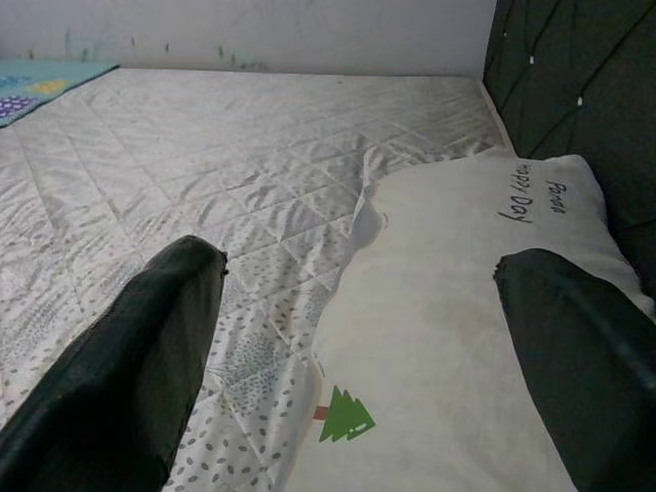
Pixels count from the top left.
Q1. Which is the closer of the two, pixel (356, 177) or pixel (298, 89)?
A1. pixel (356, 177)

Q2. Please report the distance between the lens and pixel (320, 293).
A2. 582 mm

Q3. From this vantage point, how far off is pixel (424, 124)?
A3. 1012 mm

